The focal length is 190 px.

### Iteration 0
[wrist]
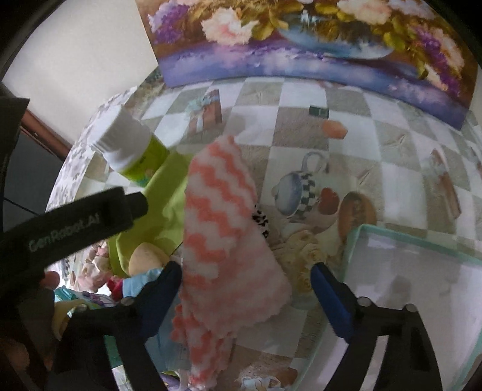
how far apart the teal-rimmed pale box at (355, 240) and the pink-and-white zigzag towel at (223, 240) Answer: 9.0 centimetres

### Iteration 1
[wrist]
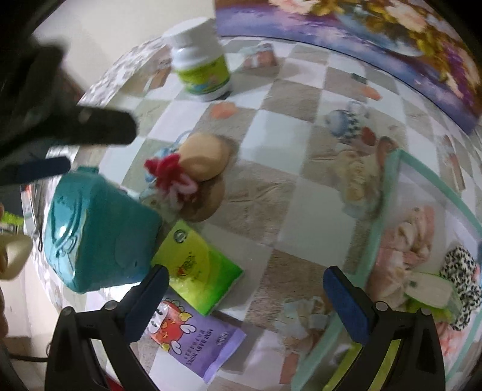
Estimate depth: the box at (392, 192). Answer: 11.0 centimetres

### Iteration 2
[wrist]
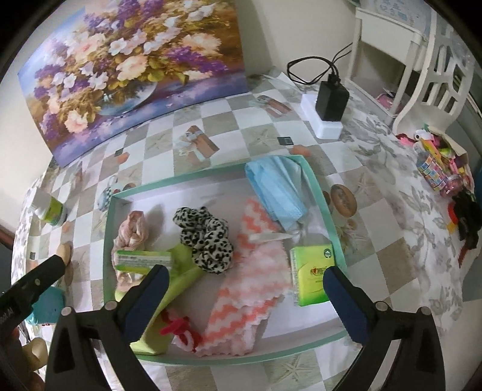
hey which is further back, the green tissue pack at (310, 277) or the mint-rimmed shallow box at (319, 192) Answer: the mint-rimmed shallow box
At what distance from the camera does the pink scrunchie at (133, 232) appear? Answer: 21.0 centimetres
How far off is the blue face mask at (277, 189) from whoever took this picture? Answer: 20.0 centimetres
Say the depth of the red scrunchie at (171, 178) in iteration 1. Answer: 14.6 centimetres
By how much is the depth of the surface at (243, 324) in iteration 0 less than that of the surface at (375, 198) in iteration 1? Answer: 2.6 centimetres
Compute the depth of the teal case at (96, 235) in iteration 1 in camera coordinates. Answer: 8.3 centimetres
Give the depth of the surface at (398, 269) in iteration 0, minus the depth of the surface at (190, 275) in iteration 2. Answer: -7.7 centimetres
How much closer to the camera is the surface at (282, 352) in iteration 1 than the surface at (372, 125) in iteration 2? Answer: 19.2 centimetres
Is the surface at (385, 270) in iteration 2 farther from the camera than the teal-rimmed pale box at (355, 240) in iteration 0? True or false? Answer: true
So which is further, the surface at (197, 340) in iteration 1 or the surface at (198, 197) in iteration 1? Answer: the surface at (198, 197) in iteration 1
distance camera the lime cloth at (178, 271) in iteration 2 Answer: 20.0 centimetres
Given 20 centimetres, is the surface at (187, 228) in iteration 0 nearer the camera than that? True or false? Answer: true
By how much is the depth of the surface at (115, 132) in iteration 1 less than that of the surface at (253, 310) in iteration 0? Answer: 4.8 centimetres
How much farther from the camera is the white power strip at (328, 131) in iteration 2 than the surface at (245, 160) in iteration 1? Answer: 10.9 centimetres
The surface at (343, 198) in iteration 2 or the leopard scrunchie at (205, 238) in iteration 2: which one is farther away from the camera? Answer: the surface at (343, 198) in iteration 2
